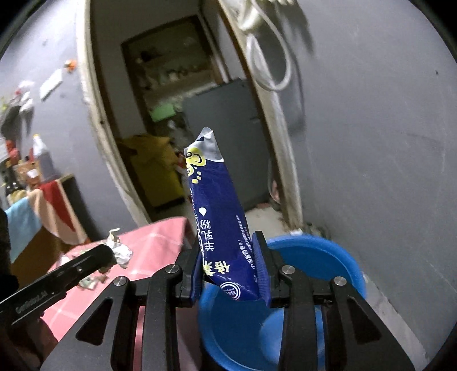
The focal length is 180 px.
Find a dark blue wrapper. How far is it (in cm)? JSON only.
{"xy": [226, 246], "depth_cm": 9.5}
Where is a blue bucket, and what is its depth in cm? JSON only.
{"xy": [240, 334], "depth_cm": 27.8}
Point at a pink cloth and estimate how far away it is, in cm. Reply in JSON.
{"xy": [156, 245], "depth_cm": 29.9}
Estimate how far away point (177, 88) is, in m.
1.63
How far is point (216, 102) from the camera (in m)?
0.94
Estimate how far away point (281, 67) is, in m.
0.57
